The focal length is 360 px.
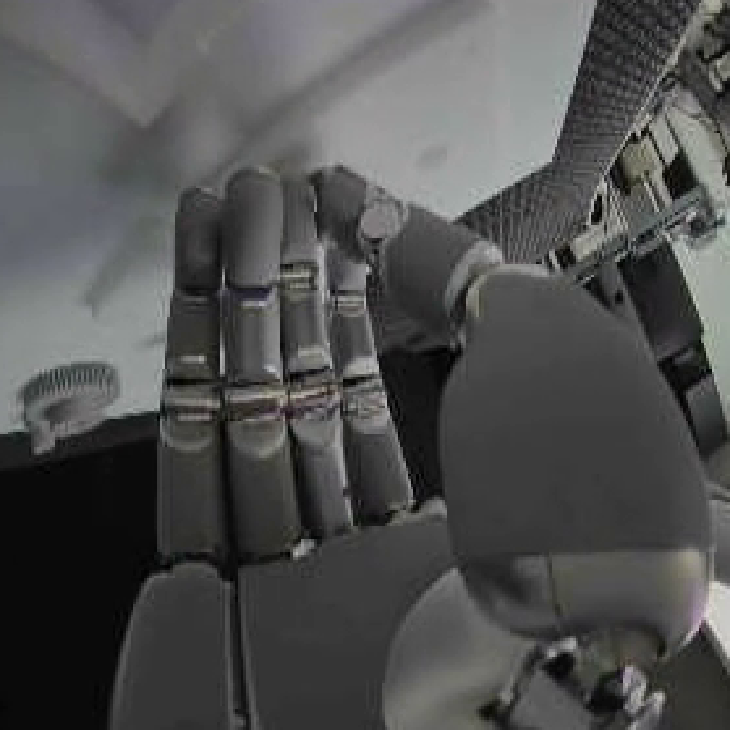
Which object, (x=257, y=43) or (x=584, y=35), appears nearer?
(x=257, y=43)

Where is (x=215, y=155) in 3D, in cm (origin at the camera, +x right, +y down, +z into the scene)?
(-4.9, -5.1, 9.9)

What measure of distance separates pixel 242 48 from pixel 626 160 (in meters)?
1.539

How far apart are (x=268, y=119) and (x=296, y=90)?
12mm

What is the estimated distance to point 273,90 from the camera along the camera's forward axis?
0.280 ft

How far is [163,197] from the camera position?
103mm

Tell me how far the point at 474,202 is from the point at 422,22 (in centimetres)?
15.8

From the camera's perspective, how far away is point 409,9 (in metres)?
0.075

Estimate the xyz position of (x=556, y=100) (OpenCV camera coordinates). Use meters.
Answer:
(0.097, -0.109, 0.142)

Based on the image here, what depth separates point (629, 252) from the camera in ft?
3.409

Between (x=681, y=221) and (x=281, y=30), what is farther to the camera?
(x=681, y=221)

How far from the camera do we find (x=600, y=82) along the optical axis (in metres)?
0.141

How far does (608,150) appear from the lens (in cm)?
24.6

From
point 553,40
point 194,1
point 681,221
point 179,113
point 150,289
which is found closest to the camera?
point 194,1

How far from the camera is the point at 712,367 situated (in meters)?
2.013

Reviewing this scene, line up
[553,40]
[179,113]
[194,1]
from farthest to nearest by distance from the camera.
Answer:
[553,40] → [179,113] → [194,1]

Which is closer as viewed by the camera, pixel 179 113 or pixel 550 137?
pixel 179 113

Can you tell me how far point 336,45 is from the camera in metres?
0.079

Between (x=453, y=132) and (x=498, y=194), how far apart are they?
0.398ft

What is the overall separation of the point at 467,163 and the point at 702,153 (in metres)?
3.358

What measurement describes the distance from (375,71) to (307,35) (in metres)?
0.026

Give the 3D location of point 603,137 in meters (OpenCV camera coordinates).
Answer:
(0.187, -0.143, 0.212)

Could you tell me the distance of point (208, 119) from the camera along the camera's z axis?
0.278 ft
